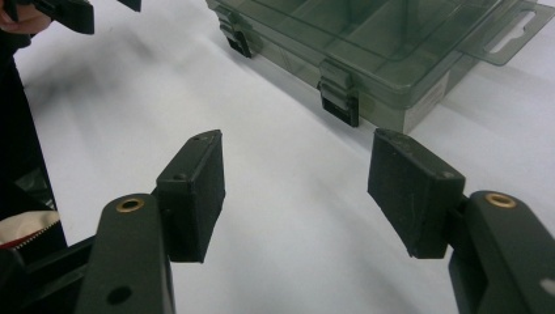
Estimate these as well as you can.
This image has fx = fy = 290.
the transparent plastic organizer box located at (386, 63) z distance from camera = 13.6 centimeters.
